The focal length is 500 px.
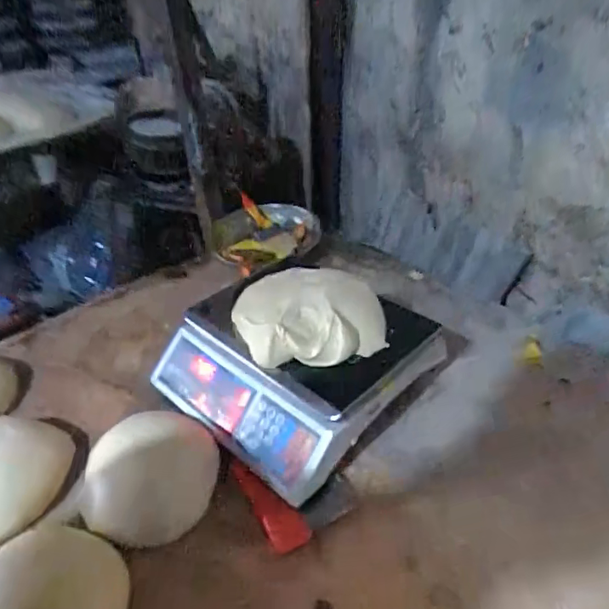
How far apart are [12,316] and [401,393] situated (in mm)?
1734

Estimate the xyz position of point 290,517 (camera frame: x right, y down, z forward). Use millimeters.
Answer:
(-17, 251, 595)

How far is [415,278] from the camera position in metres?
1.010

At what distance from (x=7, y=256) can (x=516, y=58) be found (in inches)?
68.57

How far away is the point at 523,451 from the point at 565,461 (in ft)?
0.164

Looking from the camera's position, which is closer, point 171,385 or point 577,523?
point 577,523

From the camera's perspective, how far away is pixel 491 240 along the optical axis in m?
1.521

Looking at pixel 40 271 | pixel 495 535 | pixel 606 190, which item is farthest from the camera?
pixel 40 271

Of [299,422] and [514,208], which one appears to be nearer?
[299,422]

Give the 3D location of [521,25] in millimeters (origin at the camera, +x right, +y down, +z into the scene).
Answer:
(504, -649, 1172)

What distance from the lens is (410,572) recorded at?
0.557 metres

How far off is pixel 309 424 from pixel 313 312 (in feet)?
0.472

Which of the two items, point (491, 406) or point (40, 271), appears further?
point (40, 271)

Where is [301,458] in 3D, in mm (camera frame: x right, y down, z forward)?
(-4, 187, 615)

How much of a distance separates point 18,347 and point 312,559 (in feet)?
2.111

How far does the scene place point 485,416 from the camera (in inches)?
28.04

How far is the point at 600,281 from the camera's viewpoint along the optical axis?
129.8cm

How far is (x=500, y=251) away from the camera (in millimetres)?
1485

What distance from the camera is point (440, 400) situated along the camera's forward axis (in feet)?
2.428

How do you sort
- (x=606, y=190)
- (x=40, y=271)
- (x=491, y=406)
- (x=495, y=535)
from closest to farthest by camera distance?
(x=495, y=535), (x=491, y=406), (x=606, y=190), (x=40, y=271)

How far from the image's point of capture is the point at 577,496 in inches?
24.18

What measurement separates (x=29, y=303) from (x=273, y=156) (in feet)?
3.623

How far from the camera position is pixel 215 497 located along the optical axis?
23.95 inches
